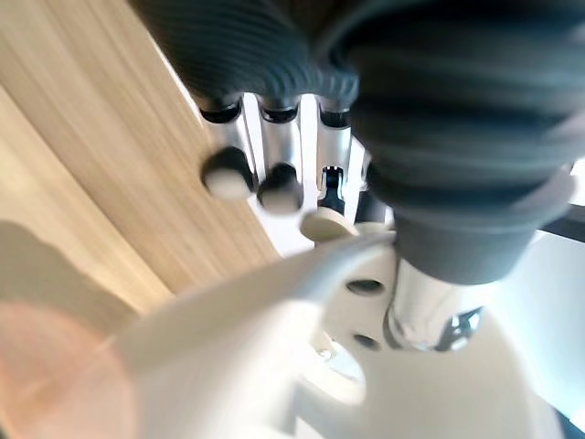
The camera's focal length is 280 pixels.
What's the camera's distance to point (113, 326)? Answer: About 11.9 cm.
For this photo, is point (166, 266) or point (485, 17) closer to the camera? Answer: It's point (485, 17).
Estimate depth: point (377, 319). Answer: I'd say 9.1 cm.
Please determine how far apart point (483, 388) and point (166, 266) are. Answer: Just about 14.1 cm.
